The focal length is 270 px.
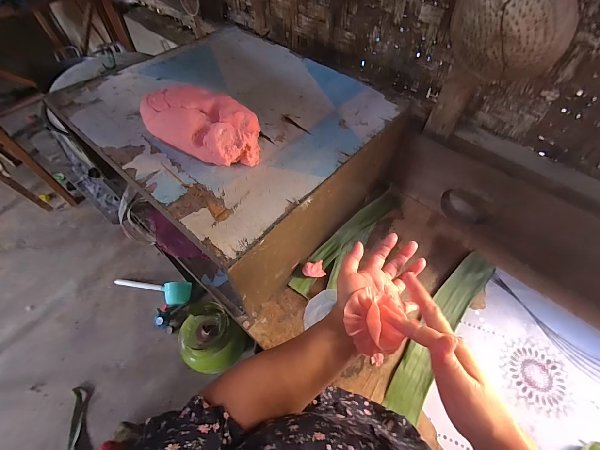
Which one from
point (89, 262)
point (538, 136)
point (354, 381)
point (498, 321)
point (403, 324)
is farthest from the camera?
point (89, 262)

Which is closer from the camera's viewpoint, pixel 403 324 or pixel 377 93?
pixel 403 324

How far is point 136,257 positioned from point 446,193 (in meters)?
1.493

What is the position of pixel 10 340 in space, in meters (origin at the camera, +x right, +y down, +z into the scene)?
(-1.307, 0.520, 1.228)

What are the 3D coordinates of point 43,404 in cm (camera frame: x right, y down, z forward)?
(-105.5, 73.7, 111.9)

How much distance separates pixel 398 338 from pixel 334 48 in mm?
854

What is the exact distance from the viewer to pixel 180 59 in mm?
685

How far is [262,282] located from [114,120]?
432 millimetres

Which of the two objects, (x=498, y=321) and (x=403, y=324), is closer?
(x=403, y=324)

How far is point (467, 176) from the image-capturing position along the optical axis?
62.4 centimetres

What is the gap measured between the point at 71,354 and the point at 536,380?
166.6 cm

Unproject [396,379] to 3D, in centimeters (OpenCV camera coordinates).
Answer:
(18.1, 28.8, 50.8)

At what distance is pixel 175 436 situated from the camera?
232 mm

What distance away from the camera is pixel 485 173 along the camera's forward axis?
60.1 cm

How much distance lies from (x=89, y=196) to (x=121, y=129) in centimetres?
81.1

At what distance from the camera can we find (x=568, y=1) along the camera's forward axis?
355 mm

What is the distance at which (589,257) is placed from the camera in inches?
22.97

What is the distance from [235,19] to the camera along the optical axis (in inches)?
41.39

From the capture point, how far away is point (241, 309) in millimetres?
578

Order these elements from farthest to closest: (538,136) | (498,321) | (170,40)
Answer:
(170,40), (538,136), (498,321)

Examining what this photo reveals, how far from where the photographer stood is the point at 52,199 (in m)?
1.669

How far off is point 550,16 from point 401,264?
1.291 feet

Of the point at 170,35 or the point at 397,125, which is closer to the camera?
the point at 397,125
